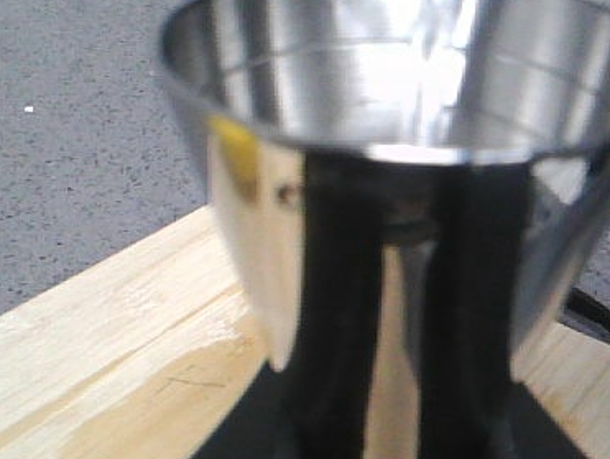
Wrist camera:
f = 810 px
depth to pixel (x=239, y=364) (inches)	12.0
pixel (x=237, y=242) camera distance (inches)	3.1
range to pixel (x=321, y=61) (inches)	4.3
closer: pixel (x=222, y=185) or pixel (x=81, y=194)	pixel (x=222, y=185)
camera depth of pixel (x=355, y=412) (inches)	3.1
